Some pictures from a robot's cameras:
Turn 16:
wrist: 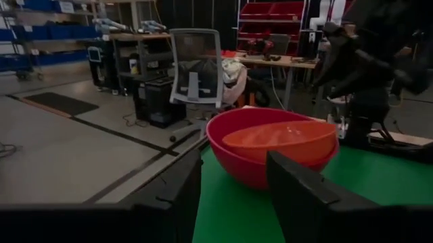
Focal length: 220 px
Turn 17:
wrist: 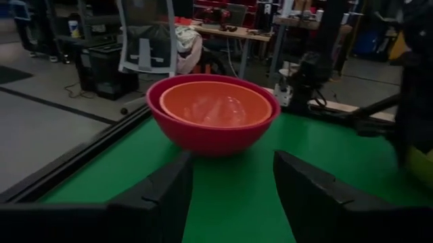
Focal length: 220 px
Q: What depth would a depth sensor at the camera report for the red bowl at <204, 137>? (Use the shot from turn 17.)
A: 34 cm
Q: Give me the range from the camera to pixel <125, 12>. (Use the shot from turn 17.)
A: 178 cm
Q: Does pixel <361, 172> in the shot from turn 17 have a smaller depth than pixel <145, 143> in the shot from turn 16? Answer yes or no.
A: Yes
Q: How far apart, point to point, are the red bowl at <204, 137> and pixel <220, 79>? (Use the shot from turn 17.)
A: 22 cm
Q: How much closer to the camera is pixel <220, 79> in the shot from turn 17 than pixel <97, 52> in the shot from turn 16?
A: 310 cm
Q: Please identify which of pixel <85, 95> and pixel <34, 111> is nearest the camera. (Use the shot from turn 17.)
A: Pixel <34, 111>
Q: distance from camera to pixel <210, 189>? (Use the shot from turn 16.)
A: 44 cm
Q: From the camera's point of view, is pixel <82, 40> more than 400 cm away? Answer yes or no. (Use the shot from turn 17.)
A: No
